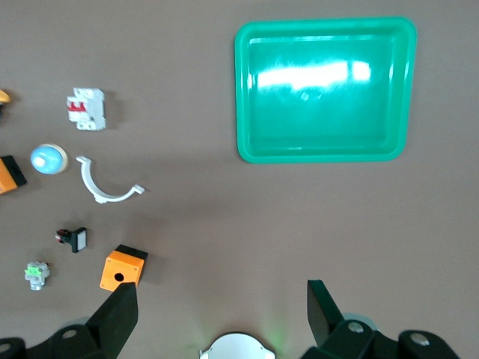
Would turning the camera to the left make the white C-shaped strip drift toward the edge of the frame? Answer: No
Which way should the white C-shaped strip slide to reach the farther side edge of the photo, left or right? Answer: Right
